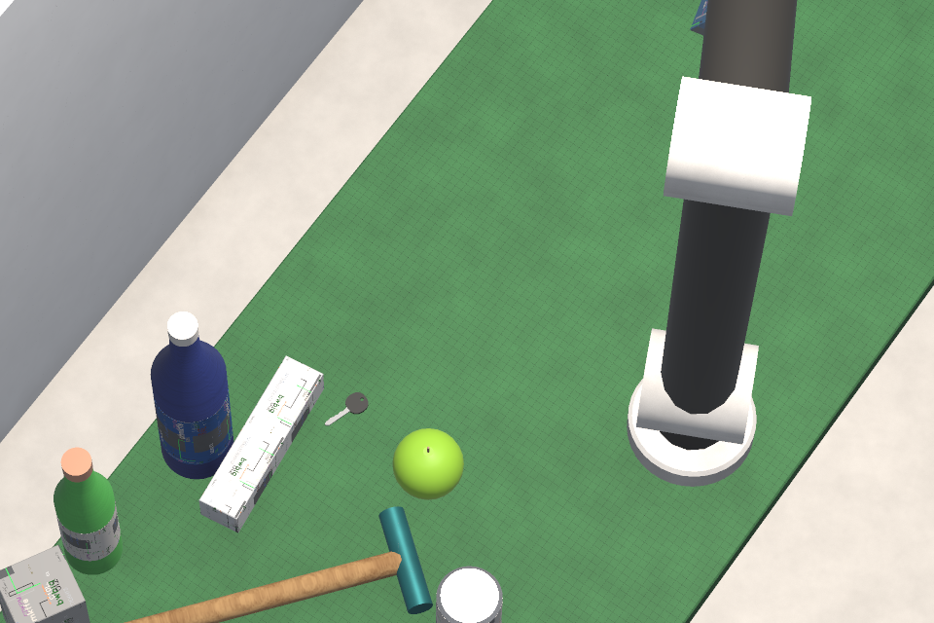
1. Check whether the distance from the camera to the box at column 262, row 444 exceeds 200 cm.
yes
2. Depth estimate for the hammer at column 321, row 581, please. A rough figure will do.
402 cm
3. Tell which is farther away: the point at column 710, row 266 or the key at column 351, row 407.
the key at column 351, row 407
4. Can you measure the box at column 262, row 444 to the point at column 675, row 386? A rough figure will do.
45 cm
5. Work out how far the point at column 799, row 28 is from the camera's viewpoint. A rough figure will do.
432 cm
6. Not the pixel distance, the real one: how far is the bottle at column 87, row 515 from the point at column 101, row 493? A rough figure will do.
3 cm
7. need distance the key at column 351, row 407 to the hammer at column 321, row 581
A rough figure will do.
21 cm
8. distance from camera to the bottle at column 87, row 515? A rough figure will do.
391 cm
